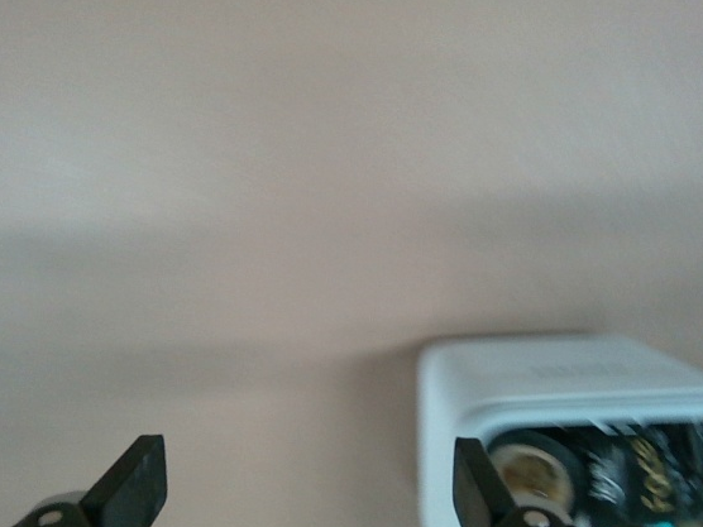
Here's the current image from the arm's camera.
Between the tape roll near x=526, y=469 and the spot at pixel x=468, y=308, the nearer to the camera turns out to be the tape roll near x=526, y=469.
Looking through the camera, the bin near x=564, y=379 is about 244 mm away.
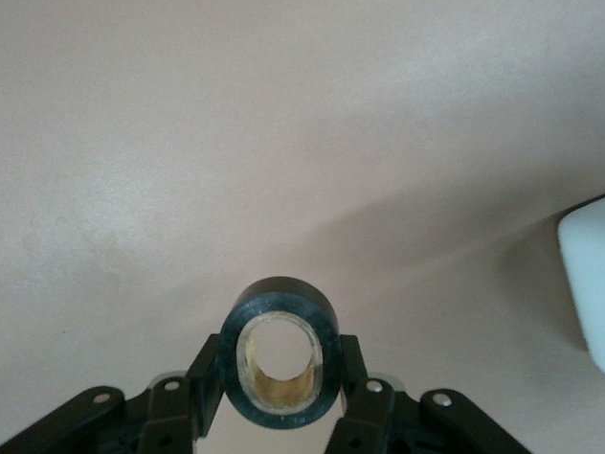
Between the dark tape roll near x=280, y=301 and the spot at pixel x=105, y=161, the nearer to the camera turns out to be the dark tape roll near x=280, y=301.
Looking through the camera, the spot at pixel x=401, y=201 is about 275 mm away.
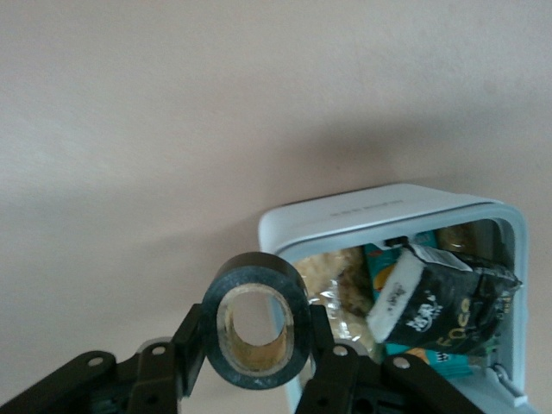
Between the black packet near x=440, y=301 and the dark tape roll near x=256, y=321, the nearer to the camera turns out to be the black packet.
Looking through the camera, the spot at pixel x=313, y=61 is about 265 mm away.
